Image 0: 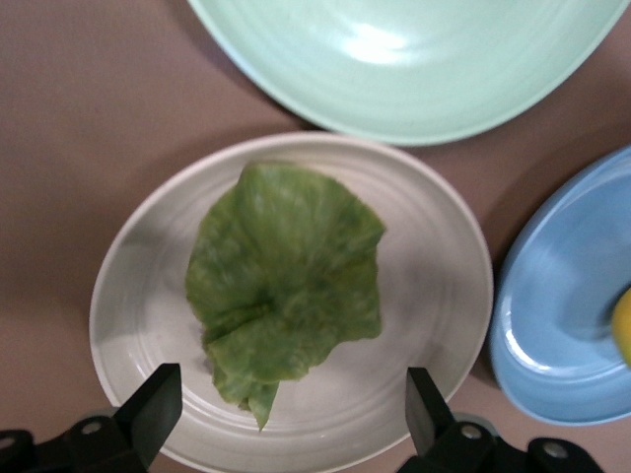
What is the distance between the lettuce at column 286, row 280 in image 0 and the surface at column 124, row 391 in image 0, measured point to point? ~9.6 cm
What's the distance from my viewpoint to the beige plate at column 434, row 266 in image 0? ~20.6 cm
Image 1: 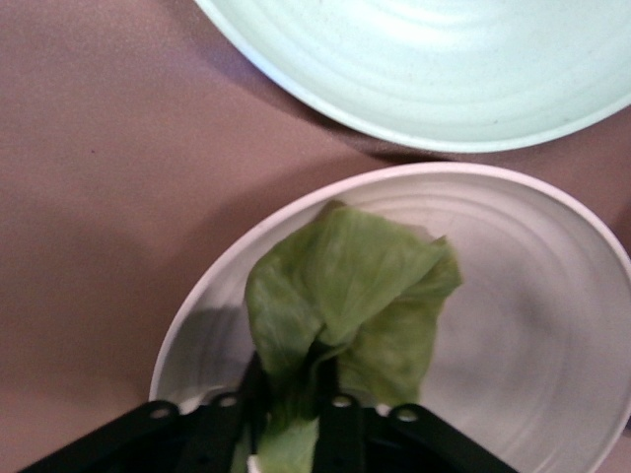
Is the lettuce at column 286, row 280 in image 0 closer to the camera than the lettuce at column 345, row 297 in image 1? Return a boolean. false
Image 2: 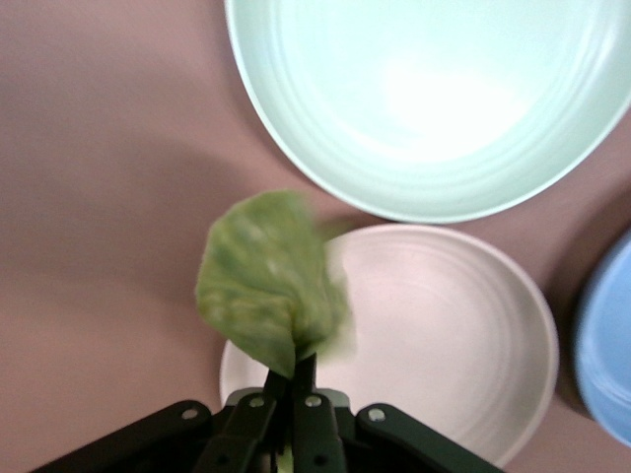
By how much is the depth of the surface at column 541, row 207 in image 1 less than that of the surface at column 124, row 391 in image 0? 4.2 cm
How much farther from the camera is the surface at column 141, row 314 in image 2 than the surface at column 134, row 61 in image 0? 7.8 cm
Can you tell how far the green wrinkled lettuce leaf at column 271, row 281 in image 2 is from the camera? ~14.2 cm
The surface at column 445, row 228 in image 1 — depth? ~14.3 cm
